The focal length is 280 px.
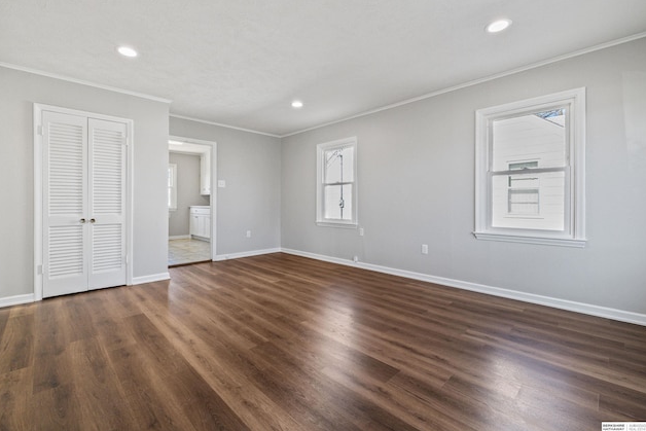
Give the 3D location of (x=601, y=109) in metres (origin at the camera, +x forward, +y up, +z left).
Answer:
(2.75, 1.02, -2.69)

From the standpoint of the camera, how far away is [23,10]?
2204 millimetres

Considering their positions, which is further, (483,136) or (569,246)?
(483,136)

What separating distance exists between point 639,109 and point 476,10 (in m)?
1.81

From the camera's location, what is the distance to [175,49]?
2.79 m

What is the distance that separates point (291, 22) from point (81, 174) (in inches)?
122

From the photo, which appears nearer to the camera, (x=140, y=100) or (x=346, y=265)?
(x=140, y=100)

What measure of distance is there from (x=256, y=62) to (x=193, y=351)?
2829mm

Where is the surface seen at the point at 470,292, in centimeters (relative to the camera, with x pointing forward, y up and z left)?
(354, -96, -183)

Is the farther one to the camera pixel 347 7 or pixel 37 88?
pixel 37 88

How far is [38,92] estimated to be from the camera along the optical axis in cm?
321

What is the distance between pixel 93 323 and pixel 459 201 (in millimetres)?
4235

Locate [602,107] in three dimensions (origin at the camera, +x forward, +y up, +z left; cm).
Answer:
(275, 104, -269)

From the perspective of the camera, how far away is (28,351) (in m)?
2.13

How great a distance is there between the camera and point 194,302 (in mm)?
3186

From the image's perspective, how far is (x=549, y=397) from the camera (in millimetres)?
1639

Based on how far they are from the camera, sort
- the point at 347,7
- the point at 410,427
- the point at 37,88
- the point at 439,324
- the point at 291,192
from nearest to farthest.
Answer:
1. the point at 410,427
2. the point at 347,7
3. the point at 439,324
4. the point at 37,88
5. the point at 291,192

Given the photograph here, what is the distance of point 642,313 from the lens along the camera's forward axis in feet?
8.50

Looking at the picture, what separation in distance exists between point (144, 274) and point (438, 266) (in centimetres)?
411

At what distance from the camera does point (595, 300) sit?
2811mm

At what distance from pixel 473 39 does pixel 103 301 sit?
4715mm

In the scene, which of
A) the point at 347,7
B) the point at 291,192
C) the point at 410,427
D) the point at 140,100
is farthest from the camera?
the point at 291,192

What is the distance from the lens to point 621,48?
265cm
